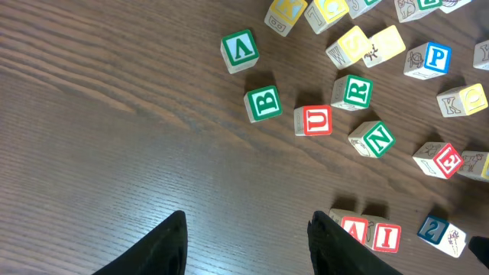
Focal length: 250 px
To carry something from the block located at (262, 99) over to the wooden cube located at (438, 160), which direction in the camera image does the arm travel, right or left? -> Right
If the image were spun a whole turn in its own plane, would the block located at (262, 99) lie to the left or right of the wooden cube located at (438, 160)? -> Left
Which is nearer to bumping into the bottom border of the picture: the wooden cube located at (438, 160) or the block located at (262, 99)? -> The wooden cube
